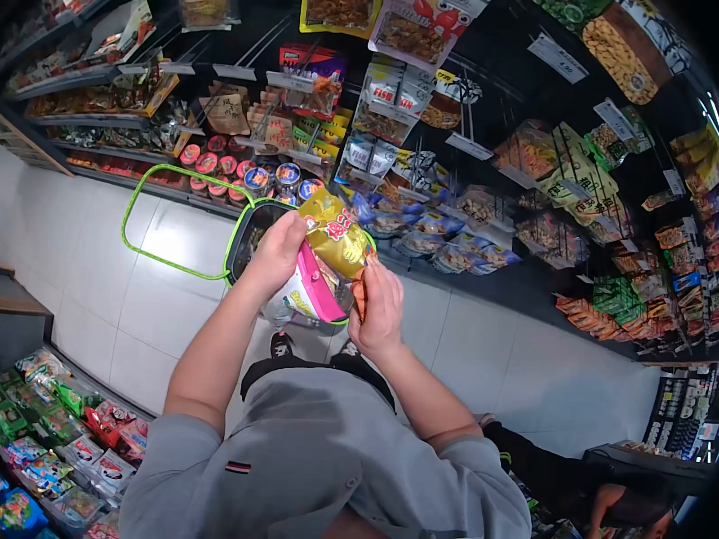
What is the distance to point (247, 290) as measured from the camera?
334 mm

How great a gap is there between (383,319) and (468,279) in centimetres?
124.9

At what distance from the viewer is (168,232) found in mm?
1194

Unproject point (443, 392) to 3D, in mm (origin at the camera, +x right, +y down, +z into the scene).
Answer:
(129, 183, 375)

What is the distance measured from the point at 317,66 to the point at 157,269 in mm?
1306

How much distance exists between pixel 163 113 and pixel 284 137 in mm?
539

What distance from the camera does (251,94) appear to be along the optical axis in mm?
802

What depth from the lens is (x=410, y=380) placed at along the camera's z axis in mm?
377

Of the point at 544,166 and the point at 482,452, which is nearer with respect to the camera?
the point at 482,452

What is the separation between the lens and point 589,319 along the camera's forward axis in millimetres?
1332

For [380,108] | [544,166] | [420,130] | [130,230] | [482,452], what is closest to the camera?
[482,452]

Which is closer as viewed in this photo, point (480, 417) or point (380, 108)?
point (380, 108)

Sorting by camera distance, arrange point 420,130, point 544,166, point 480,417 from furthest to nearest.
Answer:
point 480,417 → point 420,130 → point 544,166

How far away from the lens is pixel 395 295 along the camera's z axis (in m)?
0.394

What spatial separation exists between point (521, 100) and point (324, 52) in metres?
0.595

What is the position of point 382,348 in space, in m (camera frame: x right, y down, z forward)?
(0.034, 0.112, 0.386)

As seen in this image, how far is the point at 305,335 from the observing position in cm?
126.8

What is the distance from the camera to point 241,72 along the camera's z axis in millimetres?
432

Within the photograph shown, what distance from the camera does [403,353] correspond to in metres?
0.412

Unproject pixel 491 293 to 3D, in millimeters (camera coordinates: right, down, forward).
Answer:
(800, 142, 1533)

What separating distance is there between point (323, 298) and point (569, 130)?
3.052 feet

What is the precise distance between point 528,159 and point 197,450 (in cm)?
95.4
